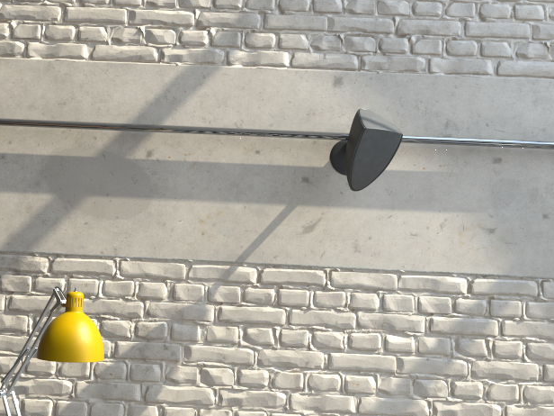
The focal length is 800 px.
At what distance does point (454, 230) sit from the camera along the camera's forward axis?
3.14 meters

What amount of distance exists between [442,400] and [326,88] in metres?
1.27

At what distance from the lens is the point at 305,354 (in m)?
3.08

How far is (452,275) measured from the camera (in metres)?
3.13

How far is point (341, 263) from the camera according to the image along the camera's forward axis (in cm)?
311

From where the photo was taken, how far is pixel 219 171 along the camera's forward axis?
3128 mm

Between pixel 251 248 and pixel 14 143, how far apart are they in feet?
3.39

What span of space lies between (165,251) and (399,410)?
3.51 ft

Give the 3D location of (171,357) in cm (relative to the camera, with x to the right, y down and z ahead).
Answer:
(-41, 57, 306)

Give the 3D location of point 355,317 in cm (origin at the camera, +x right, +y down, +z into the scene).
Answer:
(30, 42, 310)

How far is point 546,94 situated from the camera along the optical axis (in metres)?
3.19

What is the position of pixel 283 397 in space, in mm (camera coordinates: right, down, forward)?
(23, 714, 3066)

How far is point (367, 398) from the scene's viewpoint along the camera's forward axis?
3.07 m

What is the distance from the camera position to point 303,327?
3092mm

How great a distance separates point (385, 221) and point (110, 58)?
1273mm

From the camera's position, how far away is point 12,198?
122 inches

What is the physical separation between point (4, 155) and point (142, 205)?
594 millimetres

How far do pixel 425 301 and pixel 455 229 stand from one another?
301 mm
